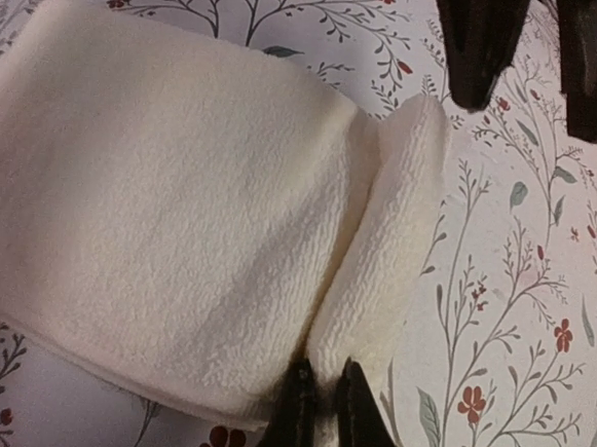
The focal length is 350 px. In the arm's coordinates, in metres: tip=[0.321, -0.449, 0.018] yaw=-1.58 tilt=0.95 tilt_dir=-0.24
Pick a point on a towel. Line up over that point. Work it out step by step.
Towel: at (215, 223)
Going straight down, the gripper lands at: (326, 375)
Error right in the image ≈ -0.035 m
Error up in the image ≈ 0.044 m
Image right, in the arm's axes = (cos(yaw), sin(yaw)) = (cos(-1.58), sin(-1.58)) = (-0.009, -1.000)
Image up, in the arm's axes = (-sin(yaw), cos(yaw)) = (1.000, -0.009)
Move = error right × image right + error up × image up = -0.035 × (-0.009, -1.000) + 0.044 × (1.000, -0.009) = (0.044, 0.035) m
New position = tip + move = (0.321, -0.449) + (0.044, 0.035) = (0.365, -0.414) m
Distance to move = √(0.044² + 0.035²) = 0.056 m
Lined up before moving (within 0.02 m)? 0.056 ≥ 0.02, so no
